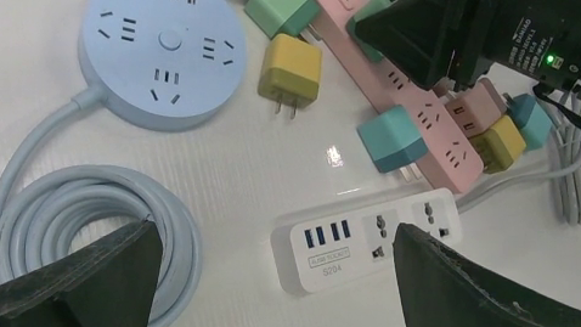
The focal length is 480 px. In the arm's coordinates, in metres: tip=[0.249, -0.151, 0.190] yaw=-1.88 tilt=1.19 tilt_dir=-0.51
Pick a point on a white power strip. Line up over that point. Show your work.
White power strip: pixel (337, 248)
Going straight down, the gripper lands at: (176, 258)
Gap right in the picture ≈ 0.117 m
Gap up in the picture ≈ 0.013 m
Picture right, in the arm's axes = (cos(yaw), sin(yaw)) = (cos(-1.88), sin(-1.88)) = (-0.304, -0.953)
Picture up, in the arm's axes = (-sin(yaw), cos(yaw)) = (0.953, -0.304)
Move = gap right × picture right + gap up × picture up = 0.117 × (-0.304, -0.953) + 0.013 × (0.953, -0.304) = (-0.023, -0.115) m
New position = tip + move = (0.249, -0.151) + (-0.023, -0.115) = (0.226, -0.266) m
Distance to move = √((-0.023)² + (-0.115)²) = 0.117 m
Lined up before moving (within 0.02 m)? 0.117 ≥ 0.02, so no
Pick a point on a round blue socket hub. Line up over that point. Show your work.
Round blue socket hub: pixel (161, 39)
Going straight down, the gripper lands at: (176, 258)
Gap right in the picture ≈ -0.016 m
Gap up in the picture ≈ 0.141 m
Picture right, in the arm's axes = (cos(yaw), sin(yaw)) = (cos(-1.88), sin(-1.88)) = (-0.304, -0.953)
Picture up, in the arm's axes = (-sin(yaw), cos(yaw)) = (0.953, -0.304)
Move = gap right × picture right + gap up × picture up = -0.016 × (-0.304, -0.953) + 0.141 × (0.953, -0.304) = (0.139, -0.028) m
New position = tip + move = (0.249, -0.151) + (0.139, -0.028) = (0.388, -0.179) m
Distance to move = √(0.139² + (-0.028)²) = 0.142 m
Lined up before moving (within 0.02 m)? 0.142 ≥ 0.02, so no
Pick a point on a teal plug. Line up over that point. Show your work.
Teal plug: pixel (390, 136)
Going straight down, the gripper lands at: (176, 258)
Gap right in the picture ≈ 0.164 m
Gap up in the picture ≈ 0.103 m
Picture right, in the arm's axes = (cos(yaw), sin(yaw)) = (cos(-1.88), sin(-1.88)) = (-0.304, -0.953)
Picture up, in the arm's axes = (-sin(yaw), cos(yaw)) = (0.953, -0.304)
Move = gap right × picture right + gap up × picture up = 0.164 × (-0.304, -0.953) + 0.103 × (0.953, -0.304) = (0.048, -0.188) m
New position = tip + move = (0.249, -0.151) + (0.048, -0.188) = (0.297, -0.339) m
Distance to move = √(0.048² + (-0.188)²) = 0.194 m
Lined up before moving (within 0.02 m)? 0.194 ≥ 0.02, so no
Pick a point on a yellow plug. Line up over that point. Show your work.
Yellow plug: pixel (291, 75)
Going straight down, the gripper lands at: (176, 258)
Gap right in the picture ≈ 0.081 m
Gap up in the picture ≈ 0.138 m
Picture right, in the arm's axes = (cos(yaw), sin(yaw)) = (cos(-1.88), sin(-1.88)) = (-0.304, -0.953)
Picture up, in the arm's axes = (-sin(yaw), cos(yaw)) = (0.953, -0.304)
Move = gap right × picture right + gap up × picture up = 0.081 × (-0.304, -0.953) + 0.138 × (0.953, -0.304) = (0.107, -0.119) m
New position = tip + move = (0.249, -0.151) + (0.107, -0.119) = (0.356, -0.270) m
Distance to move = √(0.107² + (-0.119)²) = 0.160 m
Lined up before moving (within 0.02 m)? 0.160 ≥ 0.02, so no
